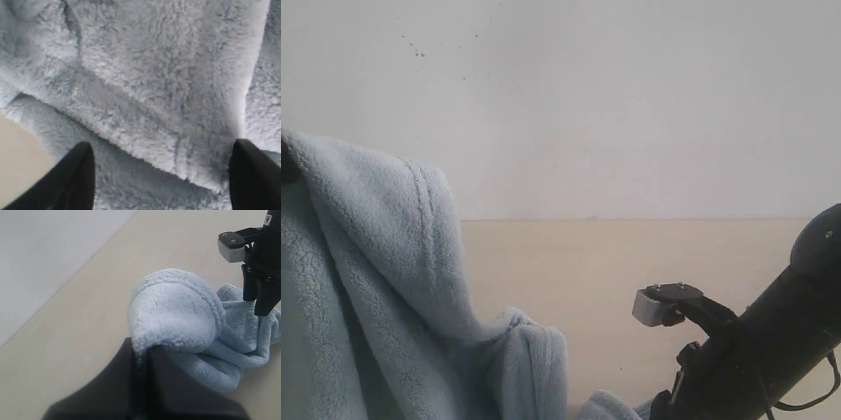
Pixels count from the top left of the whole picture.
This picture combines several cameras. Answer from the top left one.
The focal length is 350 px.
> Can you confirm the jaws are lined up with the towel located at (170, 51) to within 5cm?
yes
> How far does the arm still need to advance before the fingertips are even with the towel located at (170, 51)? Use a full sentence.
The forward distance from the fingertips along the tool axis to the towel located at (170, 51) is 0.020m.
